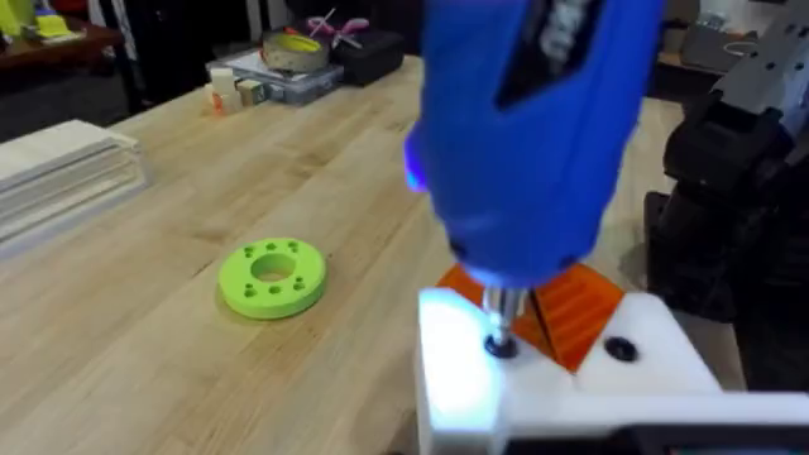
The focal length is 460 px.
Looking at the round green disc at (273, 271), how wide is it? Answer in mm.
86 mm
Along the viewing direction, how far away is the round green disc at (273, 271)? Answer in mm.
410 mm
